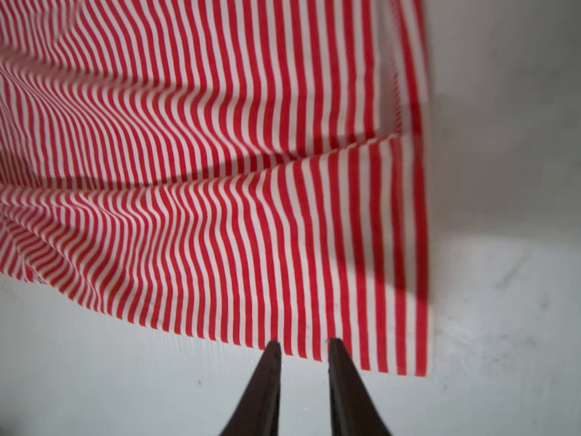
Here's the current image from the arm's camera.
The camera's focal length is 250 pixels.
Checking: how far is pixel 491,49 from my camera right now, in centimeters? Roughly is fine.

Maybe 10 cm.

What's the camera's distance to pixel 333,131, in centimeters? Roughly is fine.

13 cm, roughly.

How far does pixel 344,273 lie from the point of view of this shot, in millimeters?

It's about 145 mm away.

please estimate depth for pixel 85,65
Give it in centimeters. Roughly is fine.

Depth: 19 cm.

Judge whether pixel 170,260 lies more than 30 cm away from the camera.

no

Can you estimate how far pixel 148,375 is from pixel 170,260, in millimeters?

Just about 124 mm.

